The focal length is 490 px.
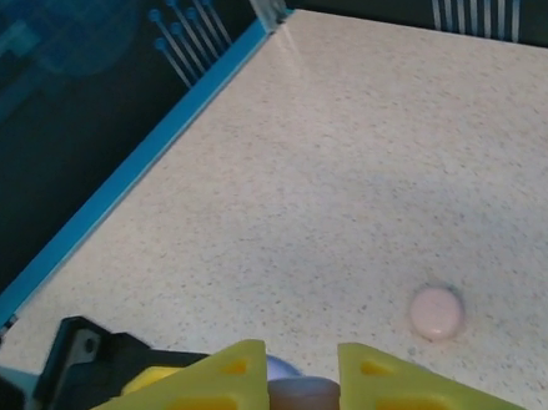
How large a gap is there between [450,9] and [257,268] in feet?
1.43

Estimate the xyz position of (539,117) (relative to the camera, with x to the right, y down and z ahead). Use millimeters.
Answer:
(305, -100, 540)

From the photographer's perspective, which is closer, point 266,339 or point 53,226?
point 266,339

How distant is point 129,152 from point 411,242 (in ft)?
1.58

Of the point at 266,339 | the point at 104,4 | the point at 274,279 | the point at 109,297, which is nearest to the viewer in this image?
the point at 266,339

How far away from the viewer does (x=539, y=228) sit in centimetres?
47.0

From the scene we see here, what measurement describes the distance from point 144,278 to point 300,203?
0.708 ft

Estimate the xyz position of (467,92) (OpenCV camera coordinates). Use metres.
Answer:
(0.244, -0.141, 0.599)

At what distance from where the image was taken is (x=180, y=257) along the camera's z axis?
0.62 meters

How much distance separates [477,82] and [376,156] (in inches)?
6.43

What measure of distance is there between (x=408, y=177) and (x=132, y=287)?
36.2cm

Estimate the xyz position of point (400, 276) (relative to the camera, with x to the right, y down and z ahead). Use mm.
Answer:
(129, 73, 498)

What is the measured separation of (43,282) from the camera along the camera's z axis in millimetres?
695

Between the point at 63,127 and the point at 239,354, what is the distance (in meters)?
0.69

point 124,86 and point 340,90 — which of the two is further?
point 124,86

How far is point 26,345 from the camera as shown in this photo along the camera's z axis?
0.63 meters

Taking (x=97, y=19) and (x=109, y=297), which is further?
(x=97, y=19)

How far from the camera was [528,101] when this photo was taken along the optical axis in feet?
1.83

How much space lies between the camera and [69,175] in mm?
728

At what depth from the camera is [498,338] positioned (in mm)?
430

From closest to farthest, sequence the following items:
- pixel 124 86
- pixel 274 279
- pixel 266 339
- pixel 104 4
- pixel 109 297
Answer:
1. pixel 266 339
2. pixel 274 279
3. pixel 109 297
4. pixel 104 4
5. pixel 124 86

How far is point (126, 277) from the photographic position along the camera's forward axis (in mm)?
631

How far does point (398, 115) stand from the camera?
619 mm
